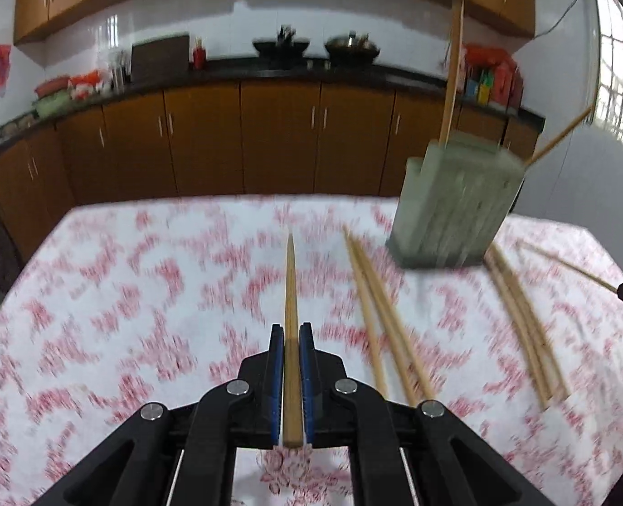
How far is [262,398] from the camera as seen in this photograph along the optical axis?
7.4 centimetres

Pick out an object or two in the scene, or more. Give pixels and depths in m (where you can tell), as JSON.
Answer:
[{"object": "floral cloth", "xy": [111, 308], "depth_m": 0.218}, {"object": "chopstick", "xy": [291, 294]}]

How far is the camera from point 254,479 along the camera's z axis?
131 millimetres

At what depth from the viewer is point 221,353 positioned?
0.203 m

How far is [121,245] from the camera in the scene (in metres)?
0.290

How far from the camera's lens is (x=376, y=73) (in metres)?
1.578

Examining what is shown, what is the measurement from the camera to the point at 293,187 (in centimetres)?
149.2

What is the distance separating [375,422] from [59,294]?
333mm

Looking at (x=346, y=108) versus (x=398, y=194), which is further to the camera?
(x=398, y=194)

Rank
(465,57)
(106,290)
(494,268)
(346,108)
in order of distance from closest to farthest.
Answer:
(106,290)
(494,268)
(346,108)
(465,57)

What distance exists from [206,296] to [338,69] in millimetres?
1439

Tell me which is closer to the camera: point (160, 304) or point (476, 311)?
point (160, 304)

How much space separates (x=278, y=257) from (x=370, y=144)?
126.6cm

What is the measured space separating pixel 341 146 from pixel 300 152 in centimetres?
21.5

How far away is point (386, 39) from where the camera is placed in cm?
142.7

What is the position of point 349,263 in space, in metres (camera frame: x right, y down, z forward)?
(0.041, 0.011, 0.302)

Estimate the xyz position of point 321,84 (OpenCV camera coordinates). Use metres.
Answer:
(0.061, -0.796, 1.151)

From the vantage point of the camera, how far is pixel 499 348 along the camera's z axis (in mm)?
221
